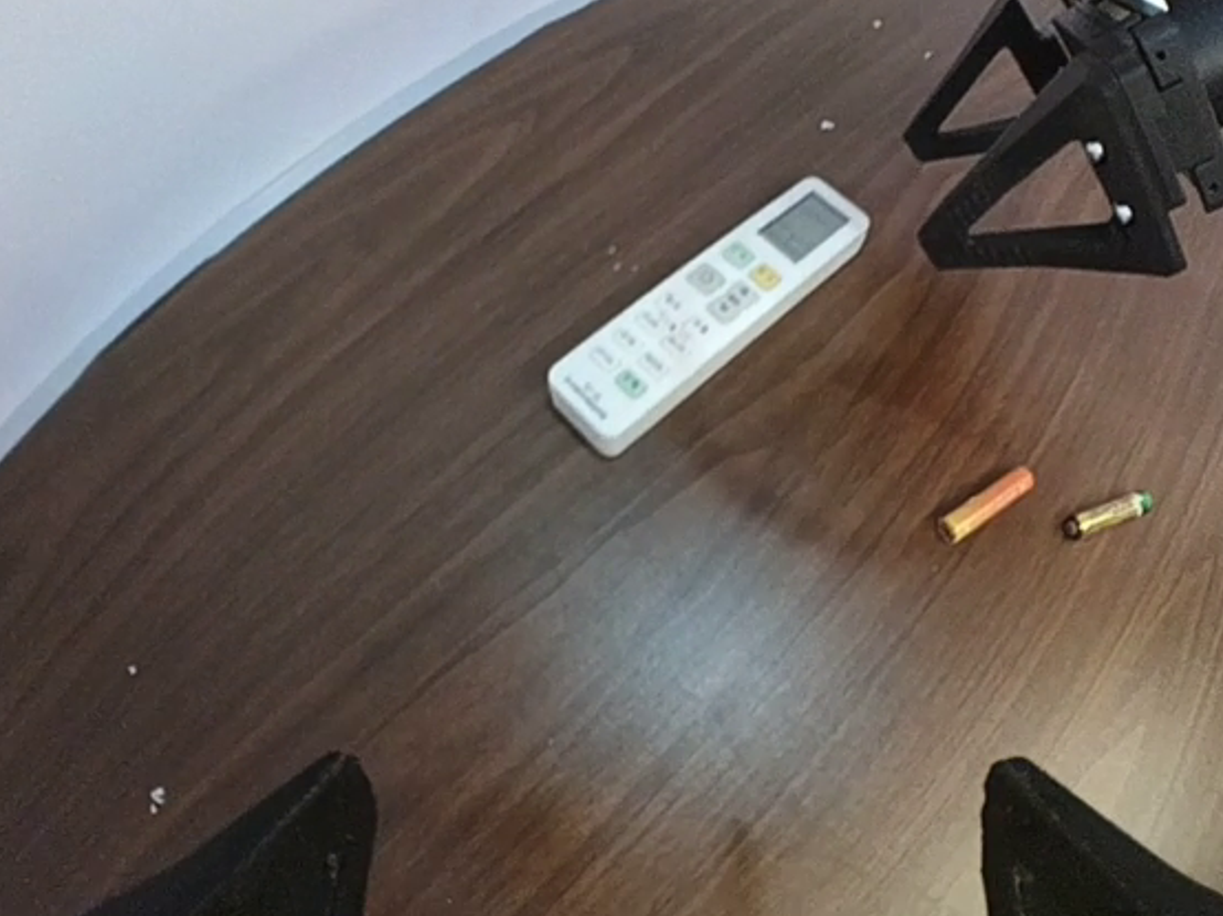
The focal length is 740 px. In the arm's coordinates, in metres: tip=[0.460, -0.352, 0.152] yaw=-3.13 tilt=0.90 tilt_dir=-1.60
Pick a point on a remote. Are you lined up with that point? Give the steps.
Remote: at (621, 380)
Going straight down, the gripper lands at: (649, 791)
Error right in the image: about -0.013 m
Error up in the image: about 0.135 m
Image right, in the arm's axes = (cos(yaw), sin(yaw)) = (cos(-3.13), sin(-3.13)) = (-1.000, -0.012)
Image up, in the arm's axes = (-sin(yaw), cos(yaw)) = (0.012, -1.000)
Move = error right * image right + error up * image up = -0.013 * (-1.000, -0.012) + 0.135 * (0.012, -1.000) = (0.015, -0.135) m
Target = tip + move = (0.460, -0.352) + (0.015, -0.135) = (0.475, -0.487) m
Distance to move = sqrt(0.015^2 + (-0.135)^2) = 0.136 m
Lined up (within 0.02 m)? 0.136 >= 0.02, so no
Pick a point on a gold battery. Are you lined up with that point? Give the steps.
Gold battery: at (1126, 506)
Going straight down, the gripper lands at: (649, 791)
Error right in the image: about 0.189 m
Error up in the image: about 0.097 m
Image right, in the arm's axes = (cos(yaw), sin(yaw)) = (cos(-3.13), sin(-3.13)) = (-1.000, -0.012)
Image up, in the arm's axes = (-sin(yaw), cos(yaw)) = (0.012, -1.000)
Move = error right * image right + error up * image up = 0.189 * (-1.000, -0.012) + 0.097 * (0.012, -1.000) = (-0.188, -0.099) m
Target = tip + move = (0.460, -0.352) + (-0.188, -0.099) = (0.272, -0.451) m
Distance to move = sqrt((-0.188)^2 + (-0.099)^2) = 0.212 m
Lined up (within 0.02 m)? 0.212 >= 0.02, so no
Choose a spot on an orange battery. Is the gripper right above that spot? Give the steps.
Orange battery: at (981, 510)
Going straight down, the gripper lands at: (649, 791)
Error right in the image: about 0.119 m
Error up in the image: about 0.095 m
Image right, in the arm's axes = (cos(yaw), sin(yaw)) = (cos(-3.13), sin(-3.13)) = (-1.000, -0.012)
Image up, in the arm's axes = (-sin(yaw), cos(yaw)) = (0.012, -1.000)
Move = error right * image right + error up * image up = 0.119 * (-1.000, -0.012) + 0.095 * (0.012, -1.000) = (-0.118, -0.096) m
Target = tip + move = (0.460, -0.352) + (-0.118, -0.096) = (0.342, -0.448) m
Distance to move = sqrt((-0.118)^2 + (-0.096)^2) = 0.152 m
Lined up (within 0.02 m)? 0.152 >= 0.02, so no
